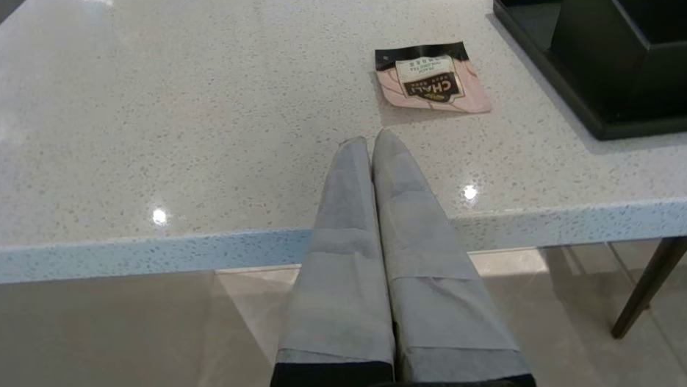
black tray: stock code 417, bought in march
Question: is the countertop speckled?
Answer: yes, the pale countertop has small specks all over it.

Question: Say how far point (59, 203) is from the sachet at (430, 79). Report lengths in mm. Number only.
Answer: 319

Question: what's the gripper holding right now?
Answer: nothing

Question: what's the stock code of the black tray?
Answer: 417

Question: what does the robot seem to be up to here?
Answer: it looks like it's reaching toward the small pink and black packet, maybe to pick it up.

